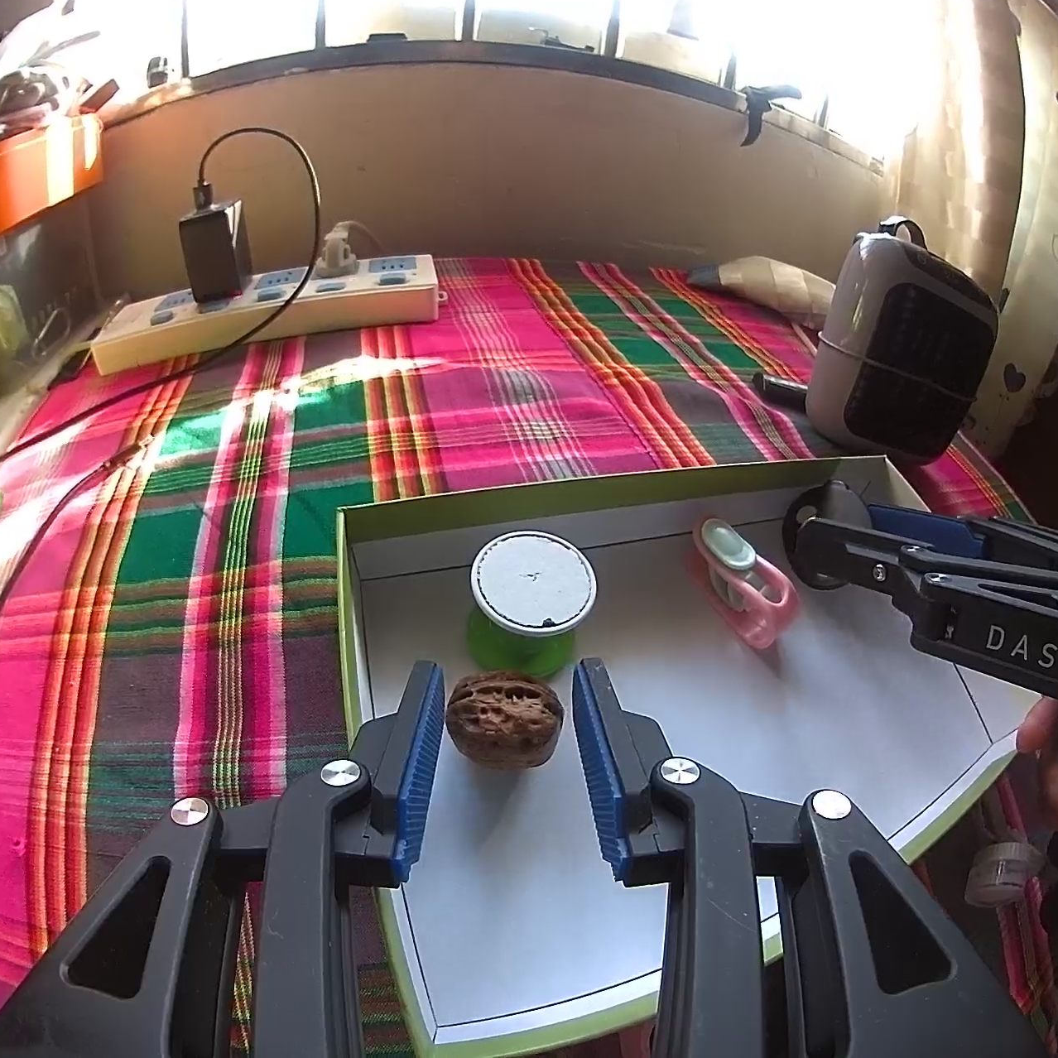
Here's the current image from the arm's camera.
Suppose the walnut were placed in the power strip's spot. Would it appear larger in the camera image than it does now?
no
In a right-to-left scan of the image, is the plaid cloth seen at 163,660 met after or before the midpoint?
after
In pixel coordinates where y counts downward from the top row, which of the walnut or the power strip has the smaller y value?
the power strip
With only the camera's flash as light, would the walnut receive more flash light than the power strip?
yes
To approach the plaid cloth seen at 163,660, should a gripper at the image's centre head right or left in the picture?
left
